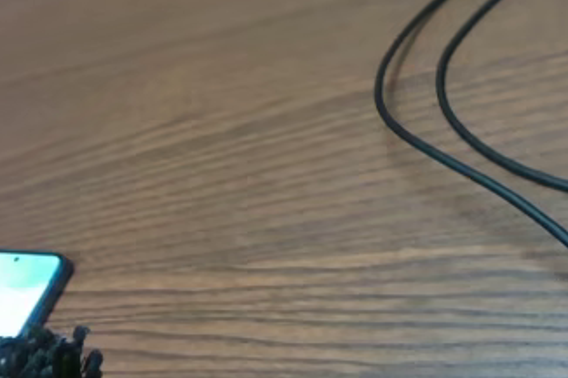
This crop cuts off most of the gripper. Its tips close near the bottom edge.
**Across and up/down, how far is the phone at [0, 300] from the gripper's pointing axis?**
left 0.192 m; down 0.127 m

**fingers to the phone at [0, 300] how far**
about 0.285 m

